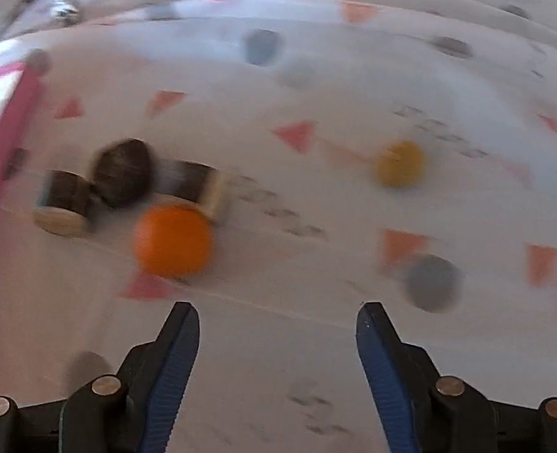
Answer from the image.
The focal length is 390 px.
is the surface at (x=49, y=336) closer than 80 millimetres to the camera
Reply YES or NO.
NO
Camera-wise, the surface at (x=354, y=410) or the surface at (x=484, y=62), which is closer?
surface at (x=354, y=410)
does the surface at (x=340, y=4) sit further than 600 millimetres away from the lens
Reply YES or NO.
NO
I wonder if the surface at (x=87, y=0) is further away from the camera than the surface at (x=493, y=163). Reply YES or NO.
YES
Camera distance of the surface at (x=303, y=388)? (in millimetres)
169
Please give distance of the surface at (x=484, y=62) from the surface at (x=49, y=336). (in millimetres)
323
